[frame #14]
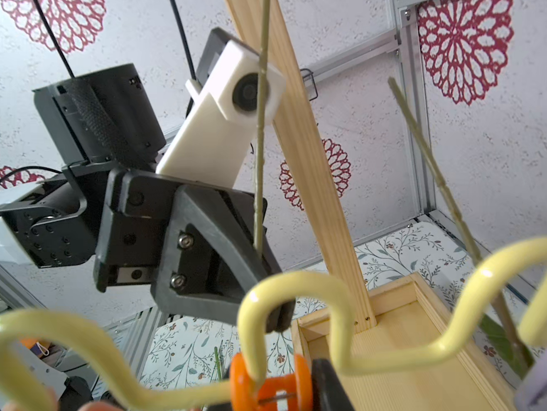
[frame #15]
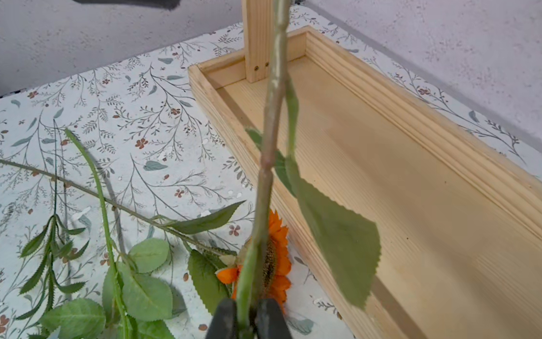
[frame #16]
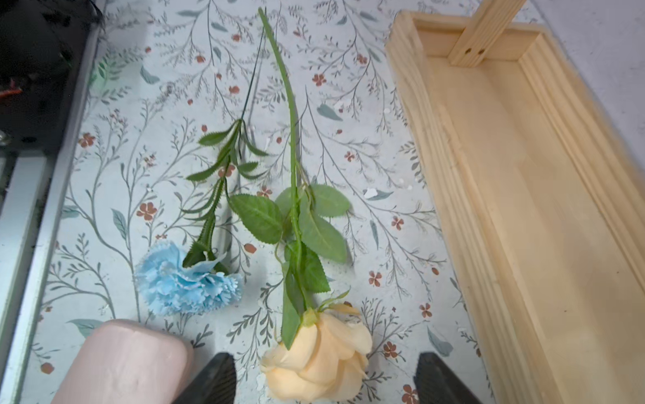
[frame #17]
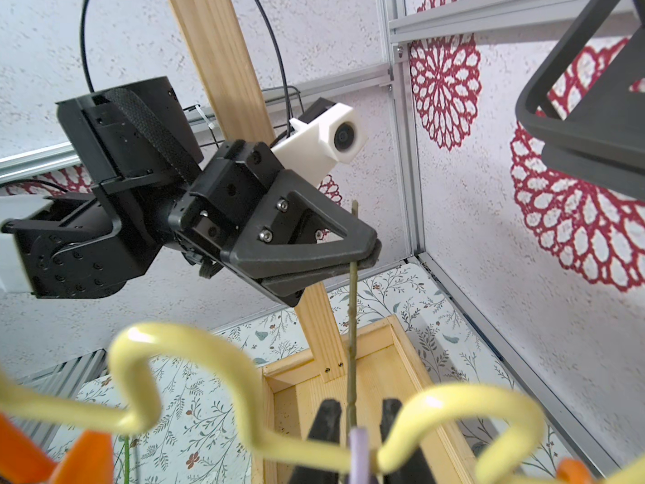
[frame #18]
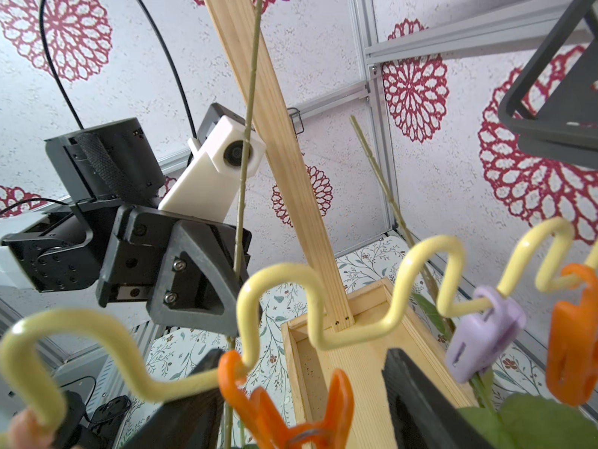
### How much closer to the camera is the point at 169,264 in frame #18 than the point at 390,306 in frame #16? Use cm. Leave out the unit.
8.5

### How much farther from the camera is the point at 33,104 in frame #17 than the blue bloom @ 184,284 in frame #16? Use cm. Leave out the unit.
33.4

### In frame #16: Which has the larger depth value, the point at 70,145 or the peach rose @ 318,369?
point at 70,145

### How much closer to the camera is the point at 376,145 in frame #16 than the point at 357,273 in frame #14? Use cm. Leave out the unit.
8.3

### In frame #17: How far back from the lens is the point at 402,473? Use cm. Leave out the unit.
6.2

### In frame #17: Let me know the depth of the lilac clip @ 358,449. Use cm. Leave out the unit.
6.7

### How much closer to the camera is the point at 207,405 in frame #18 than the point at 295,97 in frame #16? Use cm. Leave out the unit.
25.8

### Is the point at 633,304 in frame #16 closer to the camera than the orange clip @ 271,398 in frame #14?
no

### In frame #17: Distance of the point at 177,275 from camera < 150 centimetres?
yes

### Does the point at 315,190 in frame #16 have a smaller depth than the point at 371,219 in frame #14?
yes

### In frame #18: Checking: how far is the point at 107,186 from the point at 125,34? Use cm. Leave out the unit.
43.6

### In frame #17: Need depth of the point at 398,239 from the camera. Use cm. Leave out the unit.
73.2

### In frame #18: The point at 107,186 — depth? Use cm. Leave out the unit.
21.1

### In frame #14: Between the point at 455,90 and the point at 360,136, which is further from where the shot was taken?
point at 360,136

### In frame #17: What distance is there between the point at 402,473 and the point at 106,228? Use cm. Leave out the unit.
26.3

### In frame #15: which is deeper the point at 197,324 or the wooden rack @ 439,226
wooden rack @ 439,226

